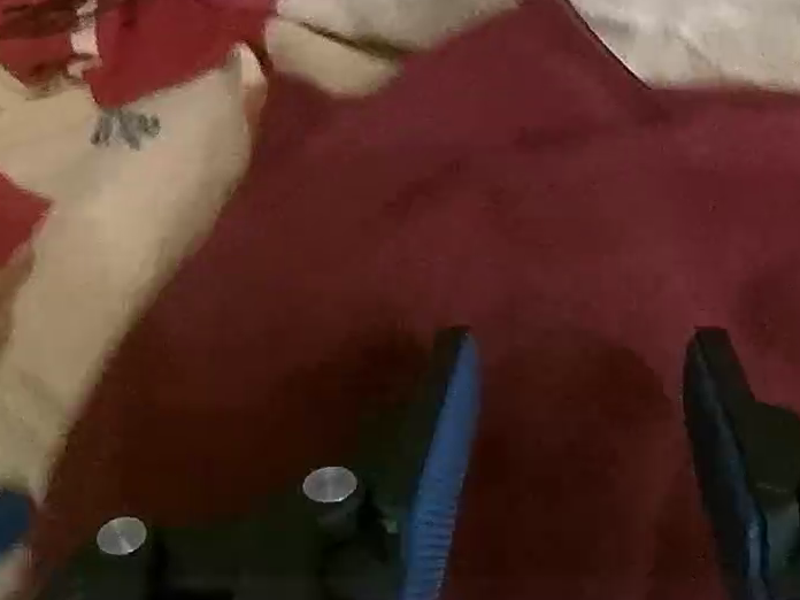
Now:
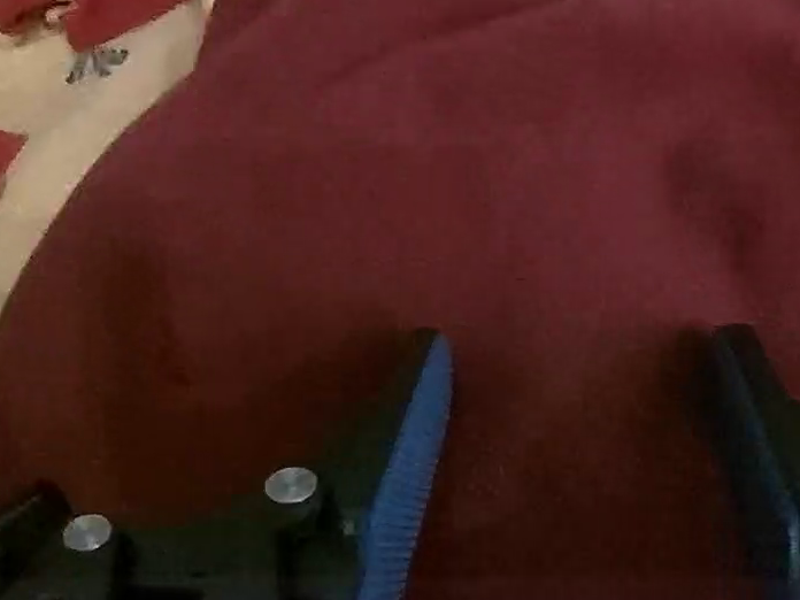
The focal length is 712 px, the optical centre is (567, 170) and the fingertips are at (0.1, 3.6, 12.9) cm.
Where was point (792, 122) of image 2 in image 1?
out of view
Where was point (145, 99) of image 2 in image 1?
[181, 178]
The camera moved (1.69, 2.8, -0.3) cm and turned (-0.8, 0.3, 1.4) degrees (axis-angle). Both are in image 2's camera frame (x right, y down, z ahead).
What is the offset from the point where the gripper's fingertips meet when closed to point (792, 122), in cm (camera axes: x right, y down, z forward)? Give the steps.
In image 1: out of view, so can't triangulate
Depth ≈ 13.9 cm
Right of the camera ≈ 4.6 cm
Down from the camera ≈ -1.0 cm
Offset = (right, down, depth) − fingertips = (4.6, -1.0, 13.9) − (0.1, 3.6, 12.9) = (4.5, -4.6, 1.0) cm
Is that point where the fingertips would close? no
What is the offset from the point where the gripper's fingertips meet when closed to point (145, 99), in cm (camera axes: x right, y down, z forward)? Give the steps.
In image 1: (181, 178)
Lens distortion: too large to triangulate
Depth ≈ 21.9 cm
Right of the camera ≈ -15.0 cm
Down from the camera ≈ -2.5 cm
Offset = (right, down, depth) − fingertips = (-15.0, -2.5, 21.9) − (0.1, 3.6, 12.9) = (-15.1, -6.1, 9.0) cm
Is that point where the fingertips would close? no
